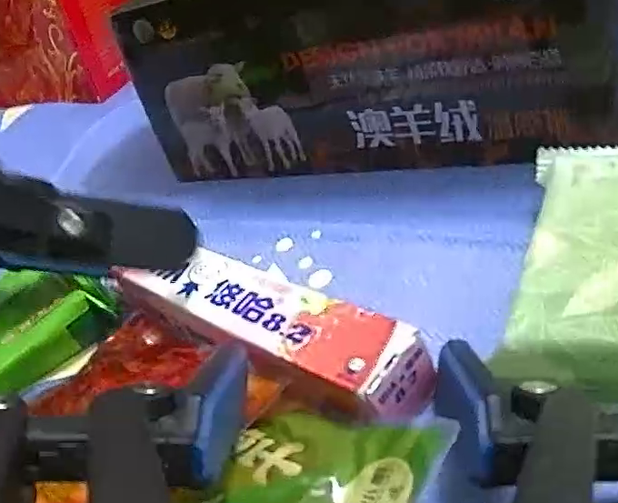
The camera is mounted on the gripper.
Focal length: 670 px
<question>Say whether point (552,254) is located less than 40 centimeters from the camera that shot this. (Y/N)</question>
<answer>Y</answer>
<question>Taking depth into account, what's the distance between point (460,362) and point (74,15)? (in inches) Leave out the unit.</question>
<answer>16.2</answer>
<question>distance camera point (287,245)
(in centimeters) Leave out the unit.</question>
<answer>23.5</answer>
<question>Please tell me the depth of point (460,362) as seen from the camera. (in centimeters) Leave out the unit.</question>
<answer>12.5</answer>
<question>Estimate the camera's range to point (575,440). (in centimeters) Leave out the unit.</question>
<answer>8.1</answer>
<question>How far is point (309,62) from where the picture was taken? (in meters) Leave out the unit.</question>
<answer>0.239</answer>
